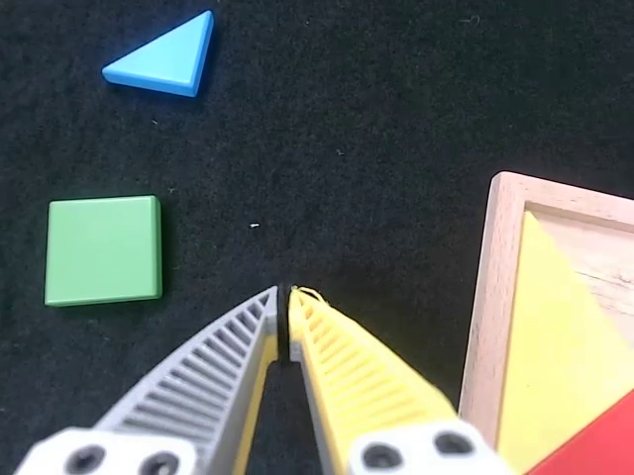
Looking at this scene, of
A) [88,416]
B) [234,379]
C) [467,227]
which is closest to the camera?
[234,379]

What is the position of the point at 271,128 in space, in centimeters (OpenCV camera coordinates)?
(-1.3, -4.0, 17.4)

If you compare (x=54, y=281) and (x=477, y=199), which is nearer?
(x=54, y=281)

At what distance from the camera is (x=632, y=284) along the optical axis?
16.7 centimetres

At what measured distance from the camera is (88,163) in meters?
0.17

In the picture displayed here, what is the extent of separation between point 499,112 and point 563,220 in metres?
0.05

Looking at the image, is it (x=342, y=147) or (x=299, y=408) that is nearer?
(x=299, y=408)

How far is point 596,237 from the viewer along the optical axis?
17.1cm

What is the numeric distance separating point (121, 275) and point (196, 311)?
0.03 meters

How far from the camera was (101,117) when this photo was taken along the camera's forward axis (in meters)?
0.17

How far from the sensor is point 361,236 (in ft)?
0.54

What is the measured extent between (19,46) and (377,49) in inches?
5.59

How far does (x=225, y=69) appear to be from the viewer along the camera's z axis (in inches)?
7.04

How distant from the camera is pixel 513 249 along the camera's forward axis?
0.17 m

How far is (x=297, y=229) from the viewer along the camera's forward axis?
165 millimetres

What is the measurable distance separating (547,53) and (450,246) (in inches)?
3.73

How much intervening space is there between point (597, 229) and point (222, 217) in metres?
0.14

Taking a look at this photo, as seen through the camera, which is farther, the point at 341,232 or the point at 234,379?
the point at 341,232

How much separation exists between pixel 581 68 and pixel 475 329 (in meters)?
0.12

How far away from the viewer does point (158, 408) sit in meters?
0.09

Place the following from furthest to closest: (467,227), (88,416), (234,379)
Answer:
(467,227), (88,416), (234,379)

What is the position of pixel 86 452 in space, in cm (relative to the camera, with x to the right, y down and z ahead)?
(-3.6, 3.6, 7.3)

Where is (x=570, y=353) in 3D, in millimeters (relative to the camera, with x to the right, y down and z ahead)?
(92, 43, 159)
